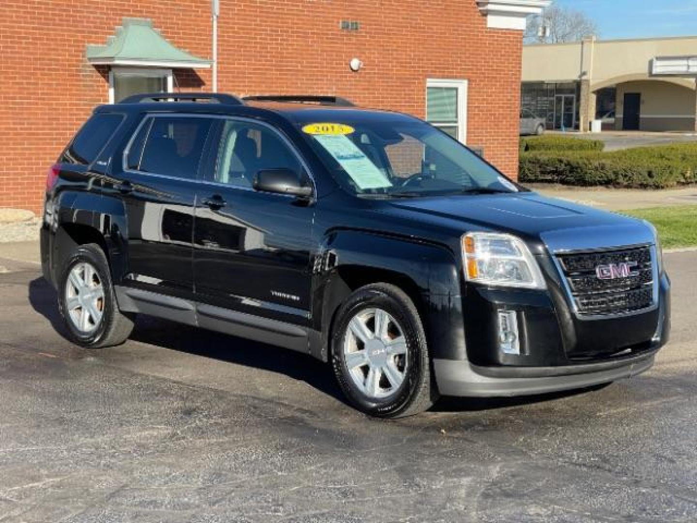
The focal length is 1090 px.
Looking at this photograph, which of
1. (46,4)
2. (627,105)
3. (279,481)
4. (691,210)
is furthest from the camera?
(627,105)

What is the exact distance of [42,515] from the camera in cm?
479

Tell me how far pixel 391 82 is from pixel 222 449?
14.5 meters

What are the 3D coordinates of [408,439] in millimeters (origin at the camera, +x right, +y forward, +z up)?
(331, 5969, -976)

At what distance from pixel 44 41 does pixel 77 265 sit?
840 cm

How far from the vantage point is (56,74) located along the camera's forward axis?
52.4 feet

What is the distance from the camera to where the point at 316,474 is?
5.36 m

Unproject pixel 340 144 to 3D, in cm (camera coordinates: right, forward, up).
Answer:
(-5, 708, 76)

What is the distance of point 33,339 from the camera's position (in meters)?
8.65

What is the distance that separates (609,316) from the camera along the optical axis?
20.2 ft

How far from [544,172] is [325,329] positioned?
66.7 ft

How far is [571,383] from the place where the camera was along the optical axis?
6.14 m

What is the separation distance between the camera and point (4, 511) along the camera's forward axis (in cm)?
485

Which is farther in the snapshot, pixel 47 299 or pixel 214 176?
pixel 47 299

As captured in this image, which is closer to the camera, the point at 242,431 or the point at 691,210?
the point at 242,431

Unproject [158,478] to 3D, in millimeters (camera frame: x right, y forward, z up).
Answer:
(-928, 5301, -1058)

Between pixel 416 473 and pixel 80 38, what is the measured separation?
12342 millimetres

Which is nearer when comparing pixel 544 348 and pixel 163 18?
pixel 544 348

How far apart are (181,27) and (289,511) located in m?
13.4

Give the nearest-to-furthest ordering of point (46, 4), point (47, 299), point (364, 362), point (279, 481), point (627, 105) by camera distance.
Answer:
point (279, 481) → point (364, 362) → point (47, 299) → point (46, 4) → point (627, 105)

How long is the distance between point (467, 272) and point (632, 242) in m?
1.14

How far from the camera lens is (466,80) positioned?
20.5 meters

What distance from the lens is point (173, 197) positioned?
752 centimetres
